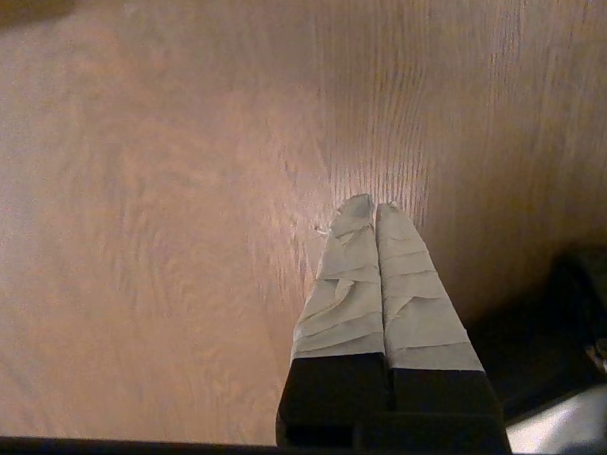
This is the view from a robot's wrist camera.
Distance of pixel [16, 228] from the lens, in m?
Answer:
Looking through the camera, pixel [16, 228] is about 0.59 m away.
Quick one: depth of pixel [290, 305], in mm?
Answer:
Looking through the camera, pixel [290, 305] is about 674 mm away.
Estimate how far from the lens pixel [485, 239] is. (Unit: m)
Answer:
The estimated depth of pixel [485, 239] from the camera is 0.61 m.
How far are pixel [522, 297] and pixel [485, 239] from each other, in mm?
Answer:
The straight-line distance between pixel [522, 297] and pixel [485, 239] is 142 mm.
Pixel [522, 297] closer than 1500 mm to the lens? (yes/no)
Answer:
Yes
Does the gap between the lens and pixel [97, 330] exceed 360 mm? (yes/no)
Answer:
Yes
